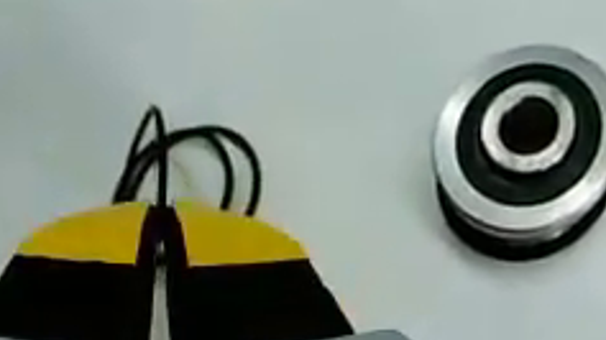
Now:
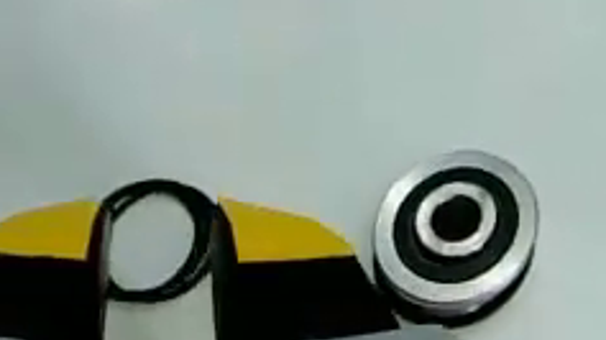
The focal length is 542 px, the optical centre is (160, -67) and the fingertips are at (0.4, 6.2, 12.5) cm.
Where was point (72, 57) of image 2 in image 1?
[88, 15]
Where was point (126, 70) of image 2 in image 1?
[146, 19]
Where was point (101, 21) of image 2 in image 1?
out of view
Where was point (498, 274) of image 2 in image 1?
[585, 188]
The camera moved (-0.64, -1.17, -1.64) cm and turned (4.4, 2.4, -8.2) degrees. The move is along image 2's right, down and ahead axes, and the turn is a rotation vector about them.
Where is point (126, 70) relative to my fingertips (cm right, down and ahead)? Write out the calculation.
Match in image 1: (146, 19)
Lens distortion: small
Corrected for the turn = (146, 19) rotated by (-4.4, -2.4, 8.2) degrees = (108, 58)
Disparity in x = 108 - 126 = -18 px
Pixels from centre = 108 - 160 = -52 px
Depth = (focal length · move right - pixels from centre · move ahead) / disparity = (542 · (-0.64) - (-52) · (-1.64)) / (-18) = (-346.88 - 85.28) / (-18) = -432.16 / (-18) = 24.0 cm
Right of the camera ≈ -1.6 cm
Down from the camera ≈ 6.2 cm
From the fingertips = (right, down, depth) - fingertips = (-1.6, 6.2, 24.0) - (0.4, 6.2, 12.5) = (-2.0, 0.0, 11.5) cm
Would closing now pinch that exact spot? no
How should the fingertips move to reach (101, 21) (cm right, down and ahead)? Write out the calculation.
Match in image 1: out of view, so can't triangulate
Depth ≈ 27.8 cm
Right of the camera = (x - centre x) · depth / focal length = (101 - 160) · 27.8 / 542 = -3.0 cm
Down from the camera = (y - centre y) · depth / focal length = (21 - (-67)) · 27.8 / 542 = 4.5 cm
From the fingertips = (right, down, depth) - fingertips = (-3.0, 4.5, 27.8) - (0.4, 6.2, 12.5) = (-3.4, -1.7, 15.3) cm
Would closing now pinch that exact spot? no
